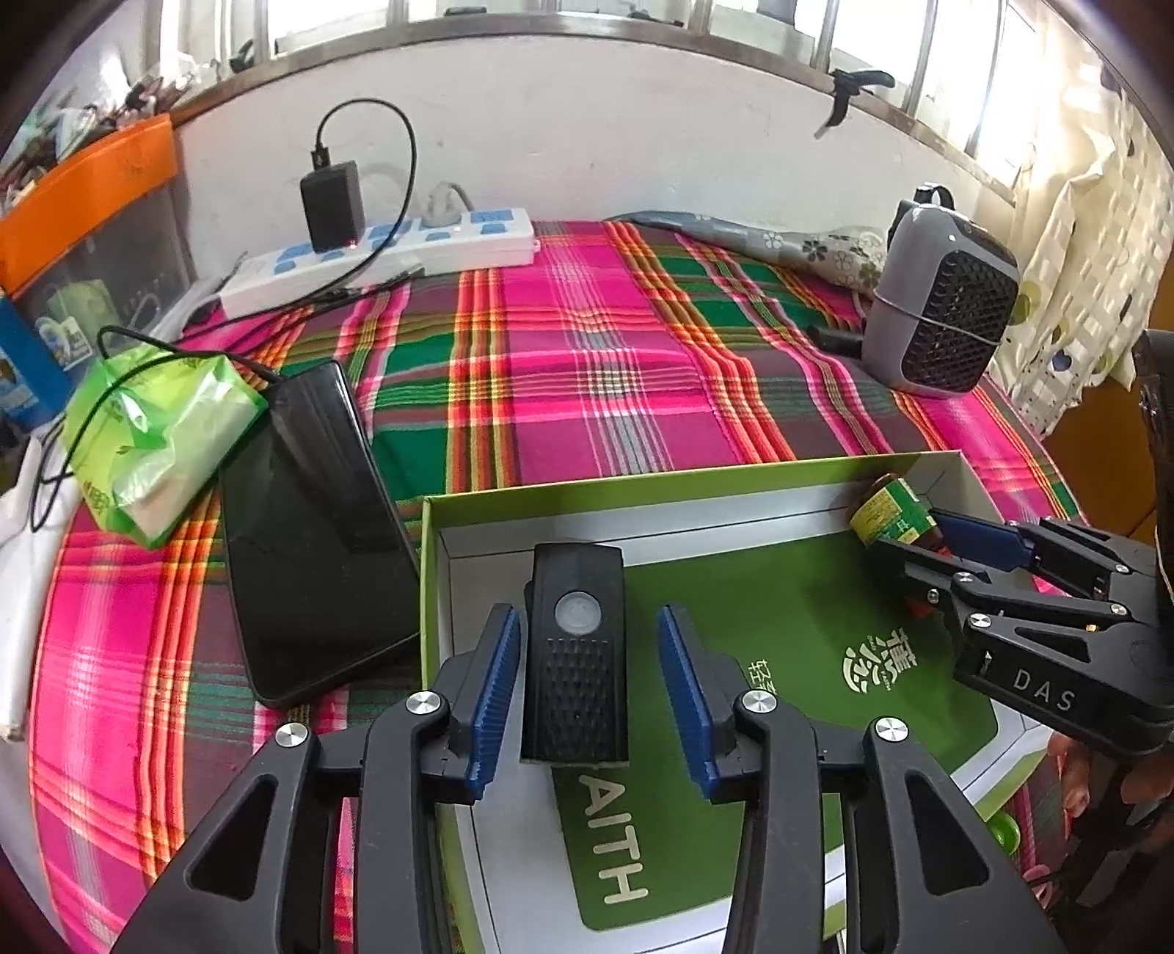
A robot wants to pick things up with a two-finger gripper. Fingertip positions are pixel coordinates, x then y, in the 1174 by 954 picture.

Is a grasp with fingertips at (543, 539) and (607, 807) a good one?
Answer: No

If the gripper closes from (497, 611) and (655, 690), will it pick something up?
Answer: Yes

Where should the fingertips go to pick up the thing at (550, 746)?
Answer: [[490, 658], [655, 663]]

